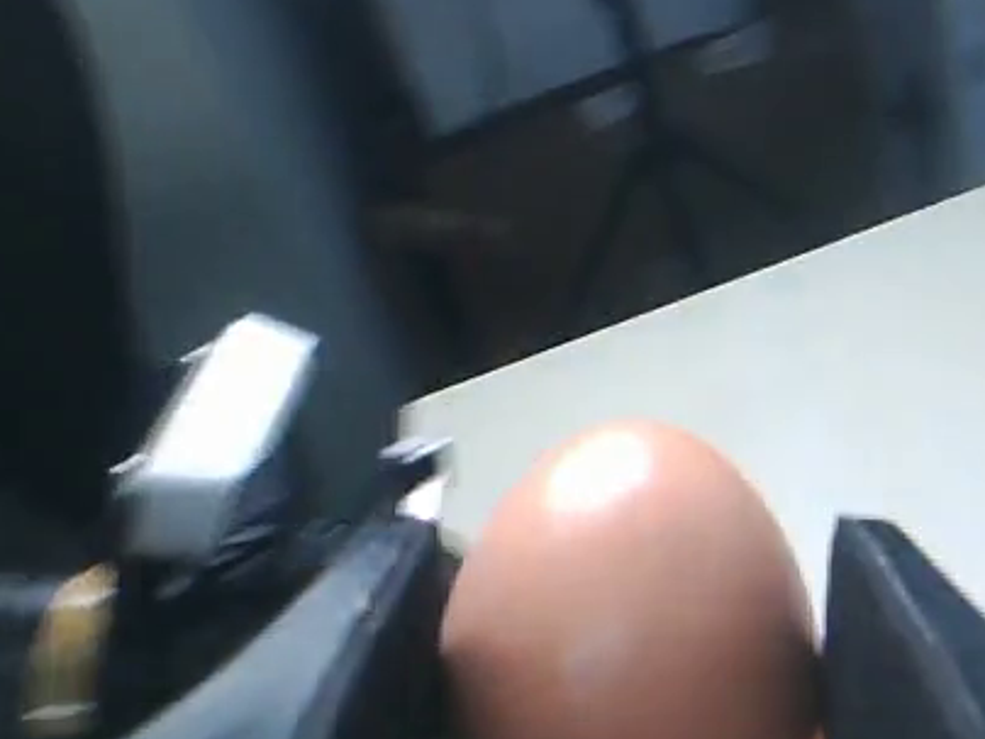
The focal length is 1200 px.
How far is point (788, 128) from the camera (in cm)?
203.0
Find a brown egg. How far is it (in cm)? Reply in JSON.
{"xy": [688, 708], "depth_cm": 8.2}
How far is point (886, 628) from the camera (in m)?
0.100
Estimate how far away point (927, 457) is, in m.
0.650
